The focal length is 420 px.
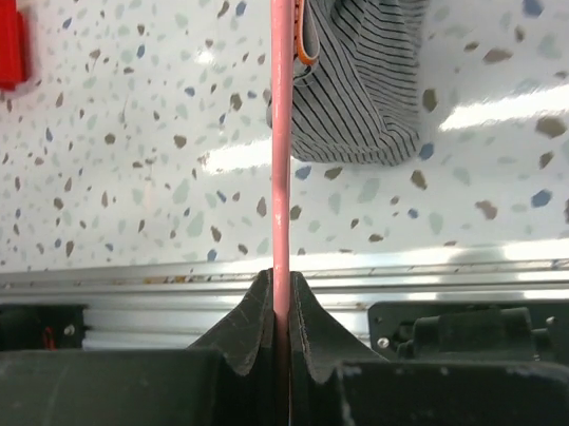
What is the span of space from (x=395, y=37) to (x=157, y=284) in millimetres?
386

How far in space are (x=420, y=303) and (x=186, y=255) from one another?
27.3cm

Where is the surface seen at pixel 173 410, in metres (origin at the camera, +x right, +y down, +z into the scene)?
(-0.008, 0.015, 0.030)

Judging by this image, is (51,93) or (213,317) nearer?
(213,317)

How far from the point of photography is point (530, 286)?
0.34 meters

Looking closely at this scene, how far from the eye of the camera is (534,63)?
0.34 m

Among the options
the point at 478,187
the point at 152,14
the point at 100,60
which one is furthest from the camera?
the point at 100,60

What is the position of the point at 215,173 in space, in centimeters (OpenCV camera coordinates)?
(-7.8, -4.4, 47.5)

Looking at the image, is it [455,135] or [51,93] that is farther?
[51,93]

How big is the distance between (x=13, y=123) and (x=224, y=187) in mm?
397

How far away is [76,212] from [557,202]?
0.57 meters

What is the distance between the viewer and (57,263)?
1.964ft

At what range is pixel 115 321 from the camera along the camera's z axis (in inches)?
21.64

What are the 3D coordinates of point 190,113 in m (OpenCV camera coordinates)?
(-0.109, -0.116, 0.489)

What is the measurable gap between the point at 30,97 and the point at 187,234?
346mm

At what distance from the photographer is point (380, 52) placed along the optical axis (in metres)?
0.35

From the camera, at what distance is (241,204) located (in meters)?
0.46

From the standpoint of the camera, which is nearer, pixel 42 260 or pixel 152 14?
pixel 152 14

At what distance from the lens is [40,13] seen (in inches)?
23.55

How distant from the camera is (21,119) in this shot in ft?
2.05

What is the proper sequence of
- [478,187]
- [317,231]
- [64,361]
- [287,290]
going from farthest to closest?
[317,231]
[478,187]
[287,290]
[64,361]

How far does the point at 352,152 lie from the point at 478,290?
16.5cm

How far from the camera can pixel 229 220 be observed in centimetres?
46.8
